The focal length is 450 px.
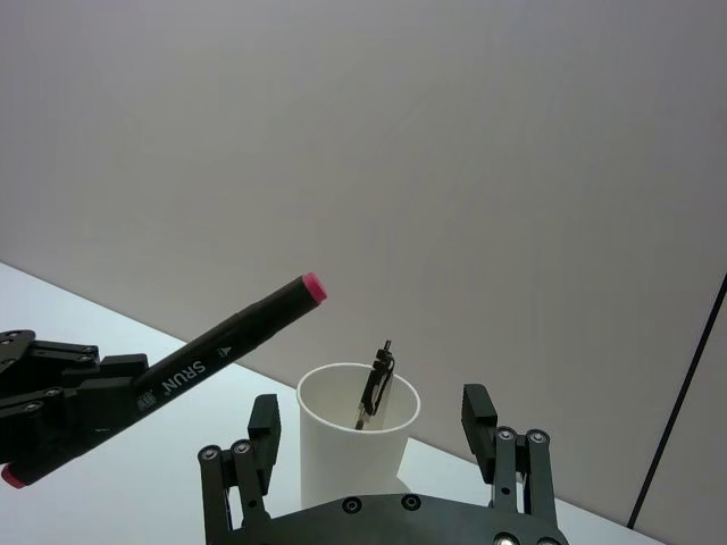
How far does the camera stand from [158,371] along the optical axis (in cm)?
18.2

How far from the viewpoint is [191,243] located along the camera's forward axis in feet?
1.791

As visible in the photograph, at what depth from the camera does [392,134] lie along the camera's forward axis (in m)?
0.398

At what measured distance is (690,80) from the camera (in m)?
0.292

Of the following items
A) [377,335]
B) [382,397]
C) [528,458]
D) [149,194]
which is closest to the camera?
[528,458]

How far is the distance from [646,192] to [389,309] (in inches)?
9.25

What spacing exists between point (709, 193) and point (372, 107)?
0.871 ft

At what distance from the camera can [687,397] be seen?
33.5 cm

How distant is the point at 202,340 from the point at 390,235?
0.263 meters

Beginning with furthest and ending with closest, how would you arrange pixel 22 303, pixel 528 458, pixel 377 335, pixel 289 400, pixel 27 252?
pixel 27 252
pixel 22 303
pixel 289 400
pixel 377 335
pixel 528 458

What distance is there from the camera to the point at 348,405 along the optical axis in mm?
354

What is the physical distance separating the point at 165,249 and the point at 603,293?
494 millimetres

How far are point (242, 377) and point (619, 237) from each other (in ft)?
1.360

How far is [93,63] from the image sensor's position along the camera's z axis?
0.549m

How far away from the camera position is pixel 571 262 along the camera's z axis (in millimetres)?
352

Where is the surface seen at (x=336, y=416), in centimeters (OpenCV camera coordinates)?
(-1.9, 11.3, 35.4)

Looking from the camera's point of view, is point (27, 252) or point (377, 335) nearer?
point (377, 335)

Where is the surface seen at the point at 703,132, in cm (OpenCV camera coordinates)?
(22.9, -9.4, 29.6)

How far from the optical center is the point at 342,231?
17.51 inches

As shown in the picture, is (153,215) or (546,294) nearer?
(546,294)

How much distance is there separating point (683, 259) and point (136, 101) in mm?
576

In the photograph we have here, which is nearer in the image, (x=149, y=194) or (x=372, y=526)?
(x=372, y=526)

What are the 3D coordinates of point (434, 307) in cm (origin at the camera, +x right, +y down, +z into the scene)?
(6.8, 3.2, 41.7)
